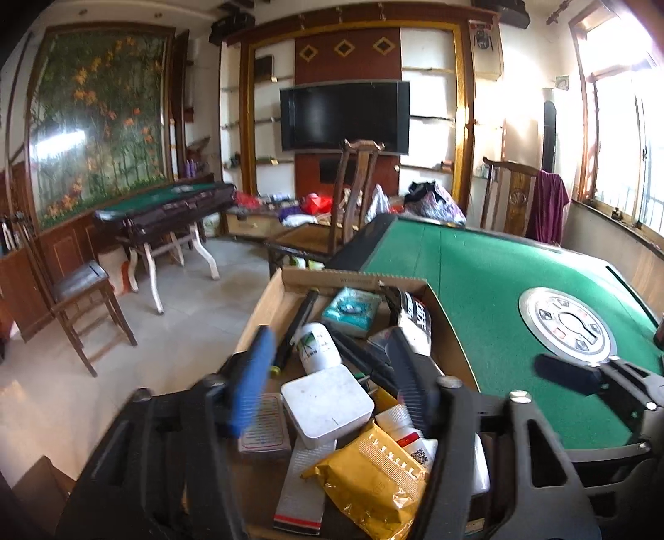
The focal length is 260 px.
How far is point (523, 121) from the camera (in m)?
1.37
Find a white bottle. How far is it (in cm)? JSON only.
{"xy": [314, 344], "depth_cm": 21.1}
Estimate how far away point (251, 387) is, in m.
0.08
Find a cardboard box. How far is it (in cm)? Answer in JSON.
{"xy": [257, 482], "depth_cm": 12.6}
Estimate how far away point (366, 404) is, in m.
0.14
